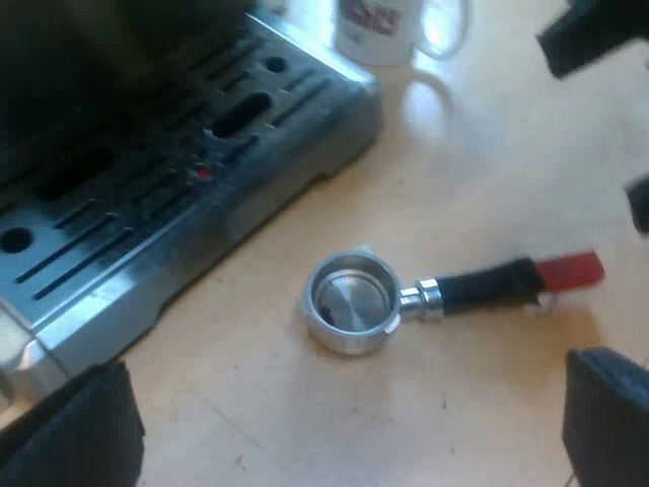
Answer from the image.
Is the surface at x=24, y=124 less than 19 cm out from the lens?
no

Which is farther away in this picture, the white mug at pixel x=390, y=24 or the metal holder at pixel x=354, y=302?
white mug

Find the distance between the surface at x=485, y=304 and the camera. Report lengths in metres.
0.408

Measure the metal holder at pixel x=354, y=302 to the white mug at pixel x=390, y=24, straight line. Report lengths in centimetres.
26.0

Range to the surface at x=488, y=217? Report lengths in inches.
18.6

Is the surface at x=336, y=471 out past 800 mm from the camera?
no

